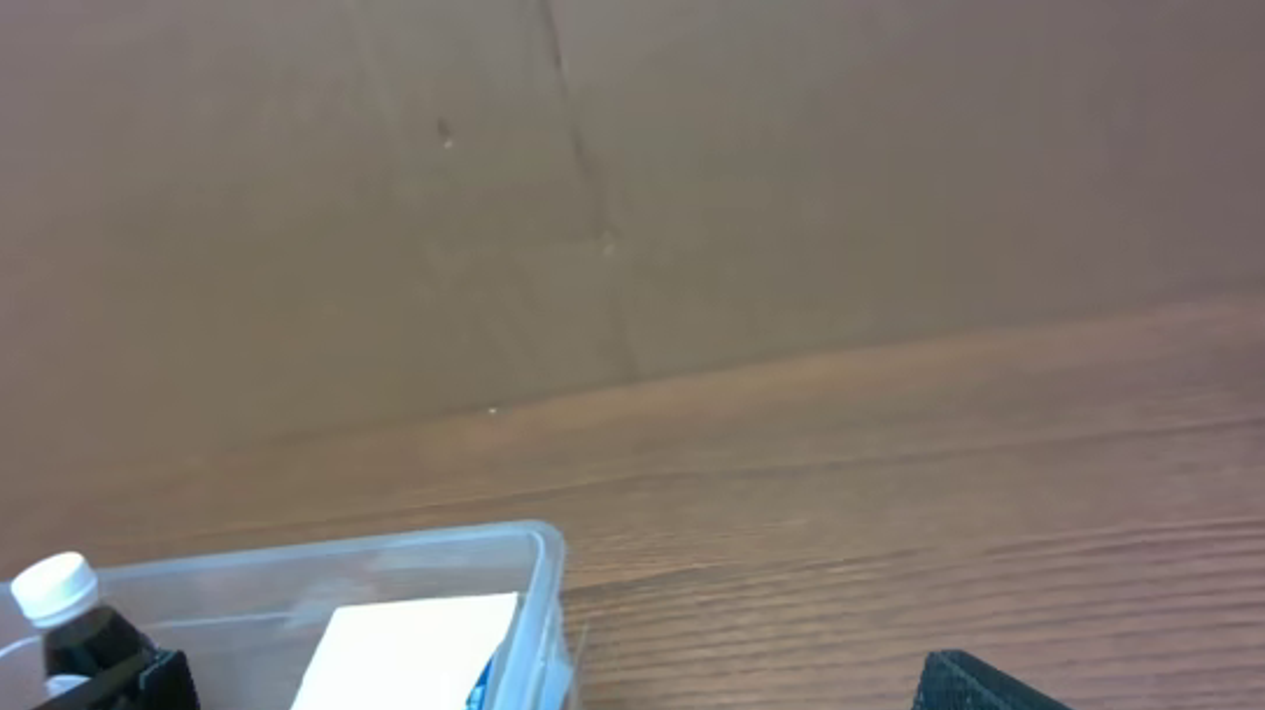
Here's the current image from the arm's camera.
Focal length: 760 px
**Any idea how wide the white cap is?**
About 34 mm.

**What depth does the camera see the white cap at?**
About 331 mm.

